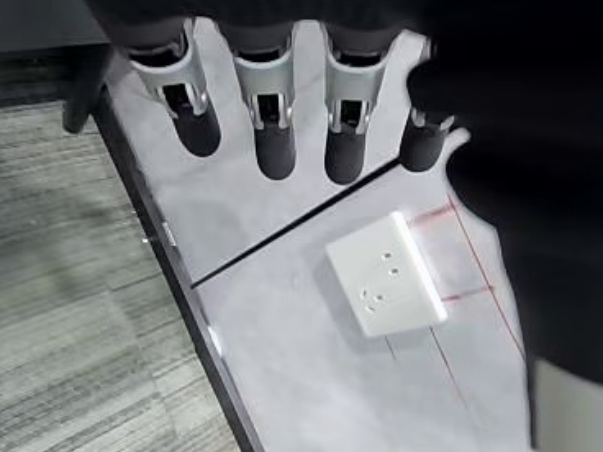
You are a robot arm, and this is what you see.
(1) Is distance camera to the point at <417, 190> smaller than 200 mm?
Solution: No
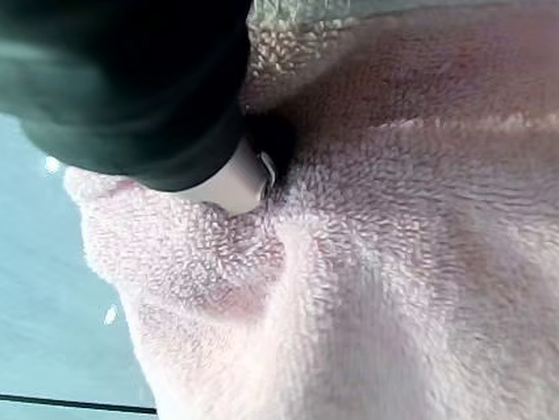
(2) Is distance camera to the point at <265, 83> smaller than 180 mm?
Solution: Yes
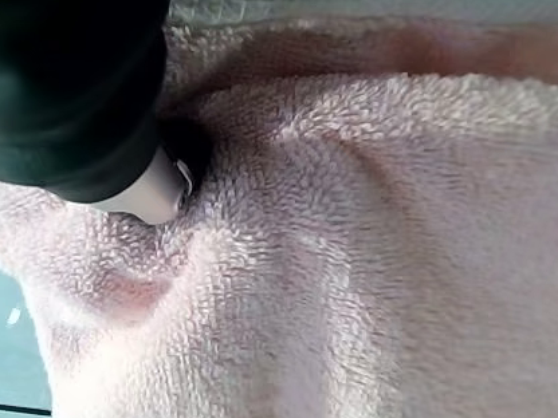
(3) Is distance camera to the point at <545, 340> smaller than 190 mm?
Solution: Yes
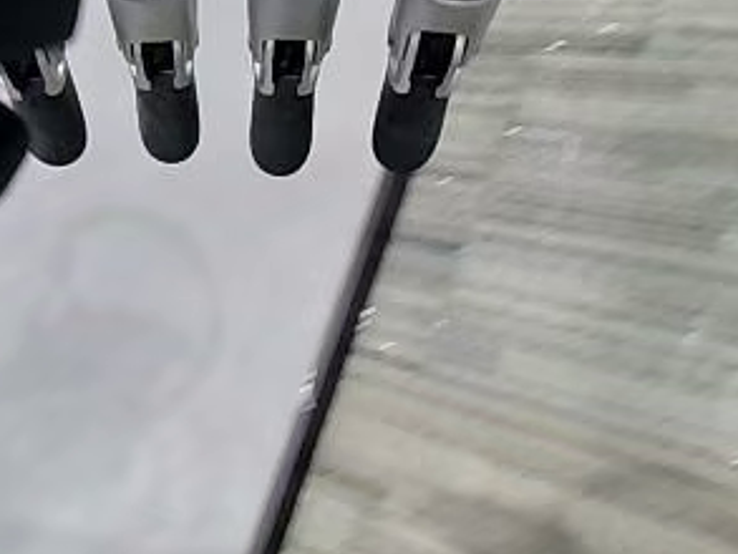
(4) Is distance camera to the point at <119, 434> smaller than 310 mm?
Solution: No
